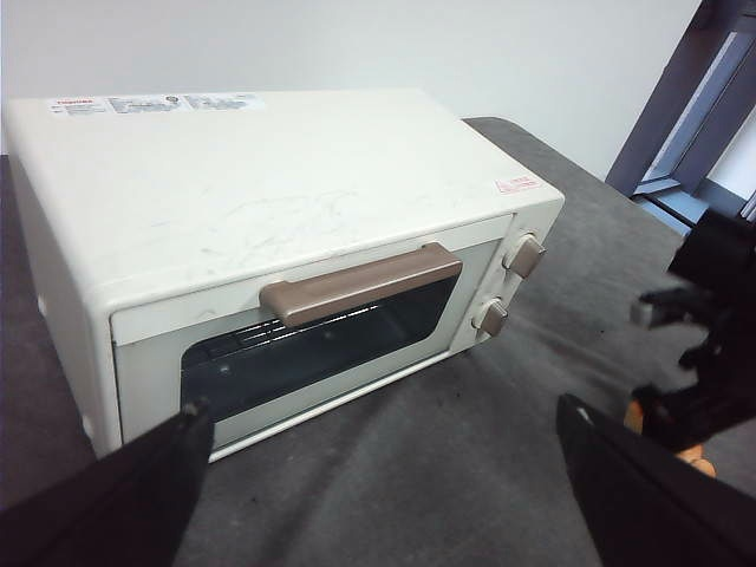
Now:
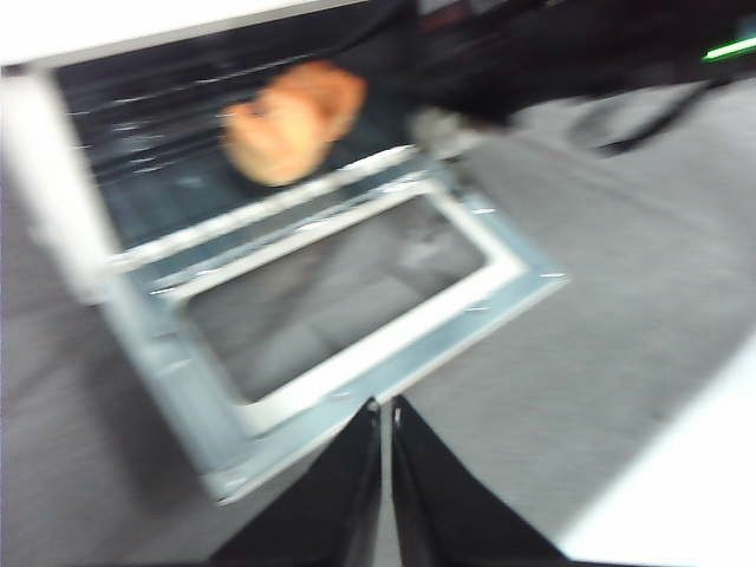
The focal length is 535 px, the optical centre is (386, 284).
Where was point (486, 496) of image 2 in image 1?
on the gripper
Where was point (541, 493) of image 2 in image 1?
out of view
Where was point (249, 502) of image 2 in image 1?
out of view
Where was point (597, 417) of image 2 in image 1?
out of view
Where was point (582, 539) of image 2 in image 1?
out of view
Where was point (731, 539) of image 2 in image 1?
out of view
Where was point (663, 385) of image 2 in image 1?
out of view
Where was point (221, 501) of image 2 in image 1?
out of view
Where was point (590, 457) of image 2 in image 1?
out of view
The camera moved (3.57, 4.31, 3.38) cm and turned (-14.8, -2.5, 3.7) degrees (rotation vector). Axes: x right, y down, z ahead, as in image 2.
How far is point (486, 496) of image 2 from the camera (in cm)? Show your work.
In image 1: it moves with the camera, so can't triangulate
Depth by eye ≈ 7.9 cm
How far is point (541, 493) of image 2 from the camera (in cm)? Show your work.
In image 1: out of view, so can't triangulate
Depth by eye ≈ 35.3 cm
